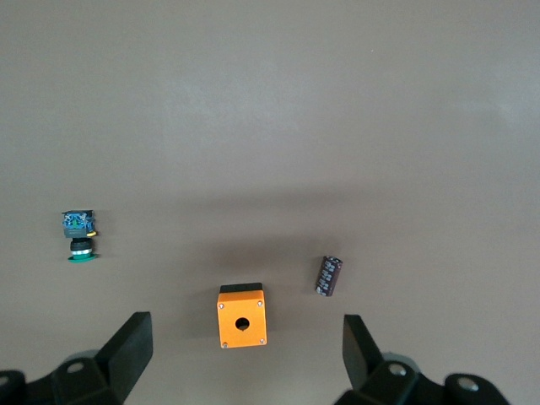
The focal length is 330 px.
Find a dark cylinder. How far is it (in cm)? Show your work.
Position in the image: (331, 274)
Edges: (322, 294), (334, 256)
Span in the image = sqrt((334 - 322)^2 + (294 - 256)^2) = 40 px
Real span ≈ 6.7 cm
Distance from the camera = focal length * real span / span in the image = 330 * 6.7 / 40 = 55.3 cm
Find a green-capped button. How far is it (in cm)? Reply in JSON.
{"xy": [79, 236], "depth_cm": 48.9}
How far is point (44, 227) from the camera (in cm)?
50.8
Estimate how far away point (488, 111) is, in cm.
54.0
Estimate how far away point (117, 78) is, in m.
0.481
